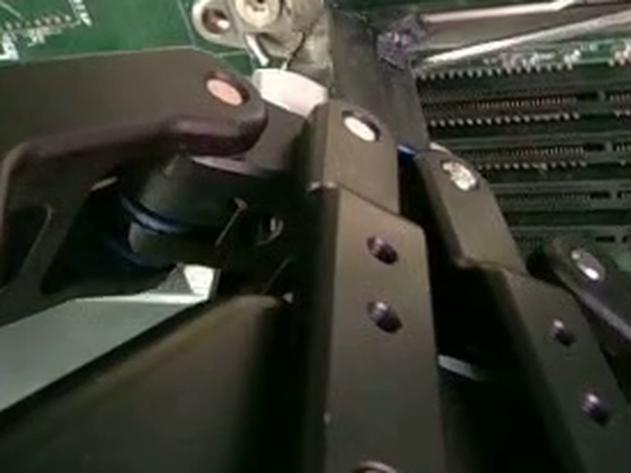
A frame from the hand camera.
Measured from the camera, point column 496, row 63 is 0.154 m away.
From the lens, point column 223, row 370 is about 0.080 m away.
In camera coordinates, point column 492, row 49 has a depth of 0.151 m.
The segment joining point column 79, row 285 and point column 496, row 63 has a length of 0.082 m.
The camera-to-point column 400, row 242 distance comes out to 0.100 m.
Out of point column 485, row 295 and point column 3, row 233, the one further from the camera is point column 485, row 295.
